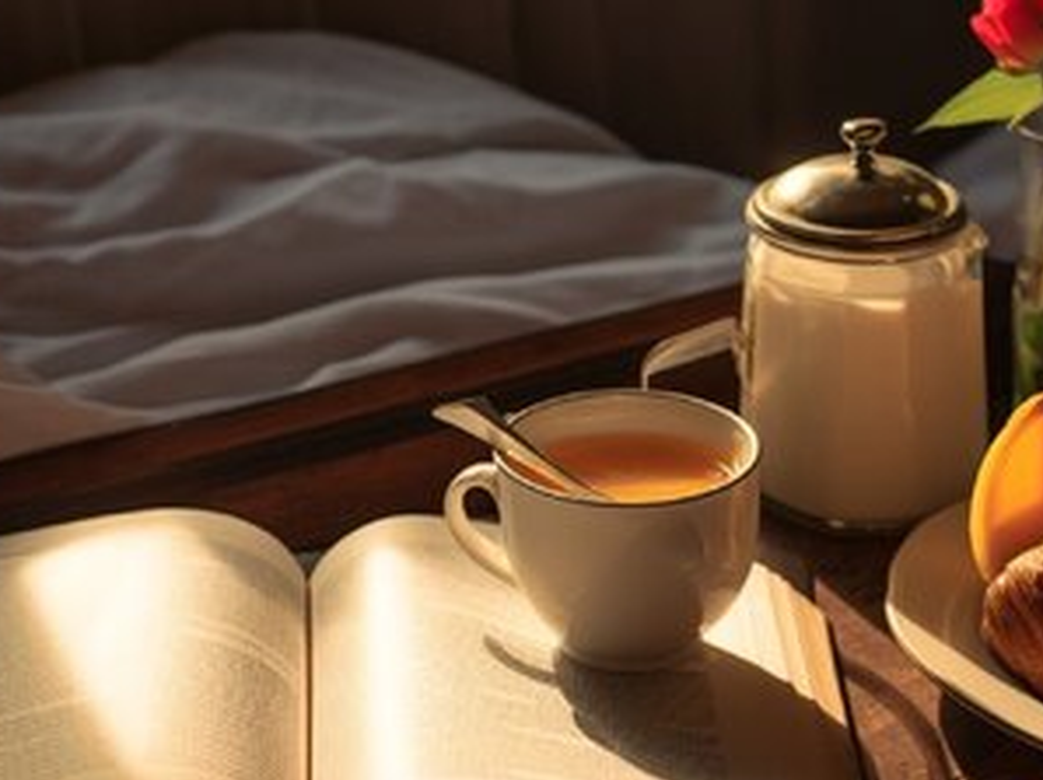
[request] Can you estimate how wide the white teacup actually is, in feet? Tell me briefly.
[reply] My estimate is 0.3 feet.
